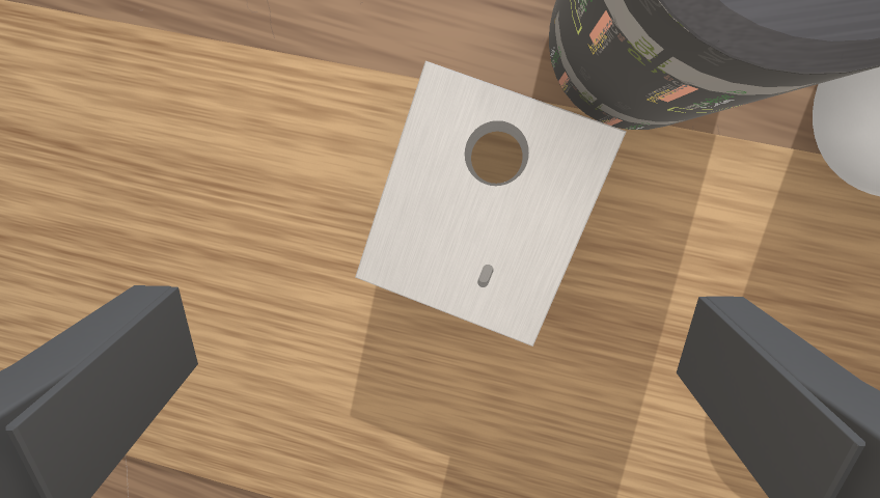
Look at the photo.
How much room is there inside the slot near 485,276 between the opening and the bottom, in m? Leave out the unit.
0.008
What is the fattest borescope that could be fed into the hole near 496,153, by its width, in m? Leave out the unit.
0.022
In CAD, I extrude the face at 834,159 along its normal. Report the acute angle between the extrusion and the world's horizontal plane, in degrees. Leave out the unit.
9
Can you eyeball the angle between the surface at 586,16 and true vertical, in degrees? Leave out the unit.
0
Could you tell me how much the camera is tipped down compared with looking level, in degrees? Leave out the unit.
78
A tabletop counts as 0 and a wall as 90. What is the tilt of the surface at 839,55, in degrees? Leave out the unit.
45
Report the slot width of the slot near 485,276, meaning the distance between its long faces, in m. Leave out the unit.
0.004
